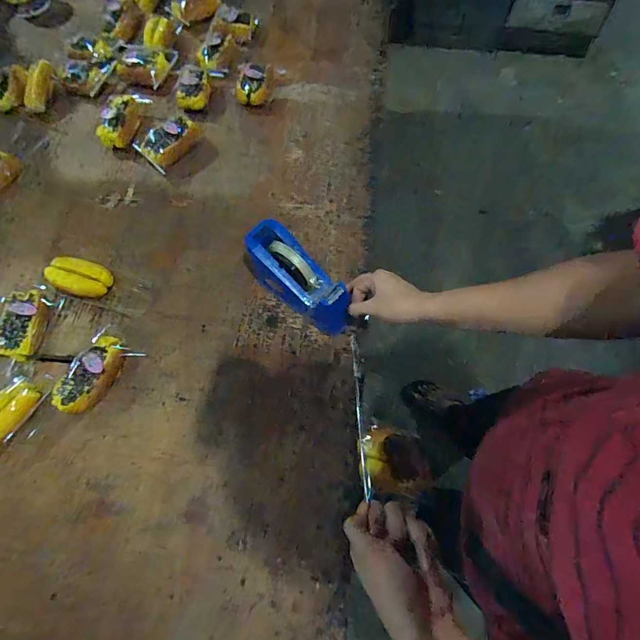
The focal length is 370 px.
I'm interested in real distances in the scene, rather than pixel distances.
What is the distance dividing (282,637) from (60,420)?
456 mm

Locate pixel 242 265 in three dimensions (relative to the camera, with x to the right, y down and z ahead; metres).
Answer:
(-0.143, -0.100, 0.694)

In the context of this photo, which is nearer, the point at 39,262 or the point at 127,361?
the point at 127,361

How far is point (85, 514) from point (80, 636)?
14.7 centimetres

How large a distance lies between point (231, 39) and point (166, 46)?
0.519 ft

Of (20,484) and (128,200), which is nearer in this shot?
(20,484)

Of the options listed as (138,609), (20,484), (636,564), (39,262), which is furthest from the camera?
(39,262)

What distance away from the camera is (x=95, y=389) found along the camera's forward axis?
58.7cm

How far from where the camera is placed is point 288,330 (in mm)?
647

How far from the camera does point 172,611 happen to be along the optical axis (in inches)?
19.62

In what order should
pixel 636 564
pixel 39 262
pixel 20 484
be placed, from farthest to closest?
pixel 39 262 > pixel 20 484 > pixel 636 564

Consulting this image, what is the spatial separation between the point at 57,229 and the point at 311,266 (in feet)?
1.750

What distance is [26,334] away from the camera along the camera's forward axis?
635 millimetres

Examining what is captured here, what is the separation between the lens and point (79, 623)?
1.643 feet

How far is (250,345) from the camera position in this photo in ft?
2.088

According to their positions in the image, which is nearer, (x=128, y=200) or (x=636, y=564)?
(x=636, y=564)

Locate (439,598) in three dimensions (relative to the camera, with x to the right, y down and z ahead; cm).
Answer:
(10.6, 24.8, 33.3)

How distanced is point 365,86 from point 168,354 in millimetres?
700

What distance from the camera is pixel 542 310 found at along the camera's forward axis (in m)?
0.412

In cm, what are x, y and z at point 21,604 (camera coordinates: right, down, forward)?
(-40.4, 38.5, 50.7)

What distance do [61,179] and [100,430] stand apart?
1.773 feet

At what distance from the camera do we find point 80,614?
1.653ft

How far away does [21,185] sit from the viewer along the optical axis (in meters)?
0.770
